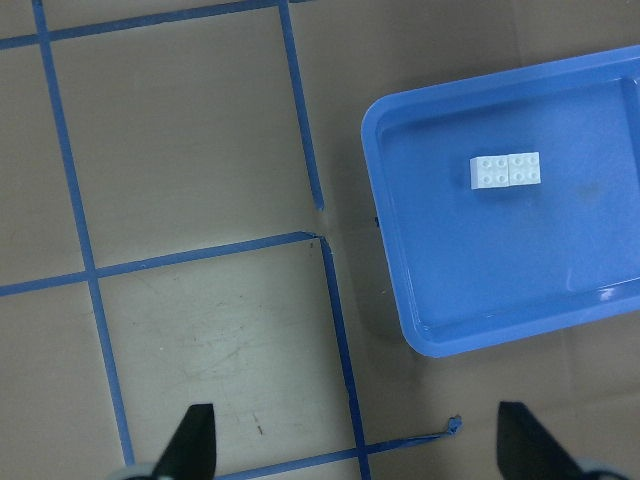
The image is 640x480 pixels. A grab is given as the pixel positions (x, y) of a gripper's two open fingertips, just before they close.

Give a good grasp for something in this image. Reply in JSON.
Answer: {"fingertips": [[499, 146], [502, 196]]}

